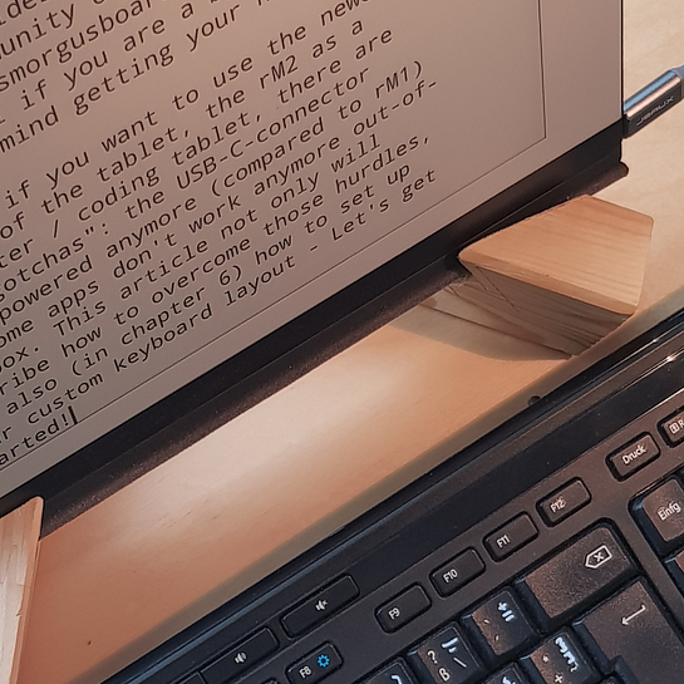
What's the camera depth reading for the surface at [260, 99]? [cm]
Approximately 47.0 centimeters.
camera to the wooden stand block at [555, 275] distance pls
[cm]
Somewhere near 54.2 centimeters.
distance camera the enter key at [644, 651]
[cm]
52.6 centimeters, roughly.
